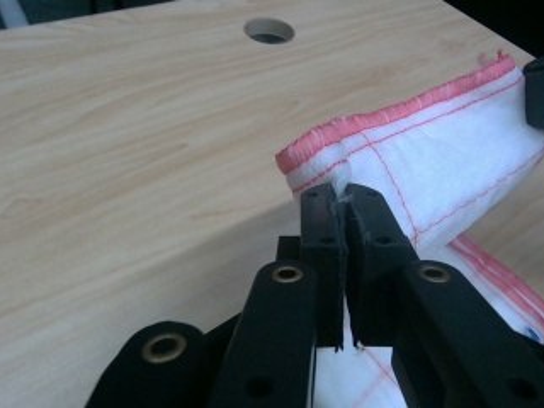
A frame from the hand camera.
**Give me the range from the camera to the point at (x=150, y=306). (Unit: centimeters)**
Maybe 19.2 cm.

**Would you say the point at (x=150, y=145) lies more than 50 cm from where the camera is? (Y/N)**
N

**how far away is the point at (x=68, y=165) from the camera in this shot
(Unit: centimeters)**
24.4 cm or so.

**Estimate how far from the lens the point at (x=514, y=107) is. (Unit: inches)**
The camera is 5.6 in from the point at (x=514, y=107).

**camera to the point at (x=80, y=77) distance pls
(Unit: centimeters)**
It's 29.8 cm away.

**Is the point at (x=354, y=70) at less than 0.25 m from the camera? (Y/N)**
N

